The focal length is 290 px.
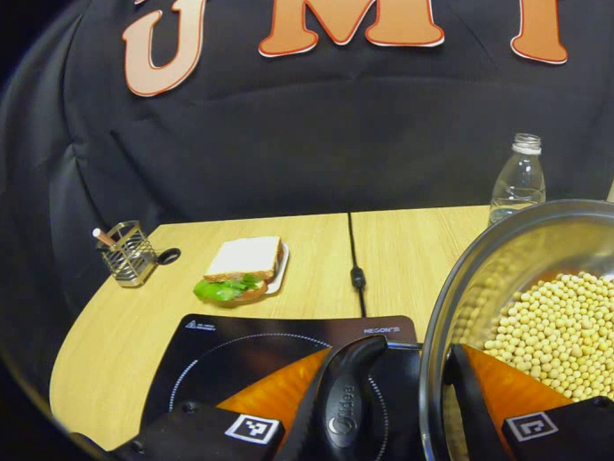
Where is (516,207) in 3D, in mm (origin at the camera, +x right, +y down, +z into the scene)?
(211, -26, 232)

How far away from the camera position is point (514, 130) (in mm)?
425

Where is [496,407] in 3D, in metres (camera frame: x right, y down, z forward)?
(0.060, 0.074, 0.066)

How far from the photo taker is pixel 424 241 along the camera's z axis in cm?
45.5

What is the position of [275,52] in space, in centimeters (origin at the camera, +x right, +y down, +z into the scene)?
(-8.9, -37.5, 44.5)

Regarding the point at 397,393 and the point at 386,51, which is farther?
the point at 386,51

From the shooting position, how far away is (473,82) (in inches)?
15.58

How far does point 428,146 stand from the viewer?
1.632 ft

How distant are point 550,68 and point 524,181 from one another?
403 millimetres

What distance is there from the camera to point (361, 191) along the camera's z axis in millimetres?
595

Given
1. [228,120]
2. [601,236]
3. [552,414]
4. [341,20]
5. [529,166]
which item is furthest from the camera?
[228,120]

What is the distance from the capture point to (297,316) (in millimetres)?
360

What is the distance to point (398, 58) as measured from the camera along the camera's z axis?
406 millimetres

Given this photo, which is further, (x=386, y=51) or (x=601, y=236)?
(x=386, y=51)

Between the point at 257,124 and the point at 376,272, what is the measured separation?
40.2 centimetres

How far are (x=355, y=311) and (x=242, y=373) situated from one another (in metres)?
0.17

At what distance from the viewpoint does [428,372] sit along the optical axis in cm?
9.9

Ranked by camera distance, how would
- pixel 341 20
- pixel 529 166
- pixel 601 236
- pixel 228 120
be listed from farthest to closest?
pixel 228 120
pixel 341 20
pixel 529 166
pixel 601 236

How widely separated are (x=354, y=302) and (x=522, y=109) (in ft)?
1.71

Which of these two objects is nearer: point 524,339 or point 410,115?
point 524,339

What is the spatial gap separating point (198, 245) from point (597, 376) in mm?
651

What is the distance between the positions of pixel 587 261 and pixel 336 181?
1.621 ft

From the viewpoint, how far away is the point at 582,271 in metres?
0.16
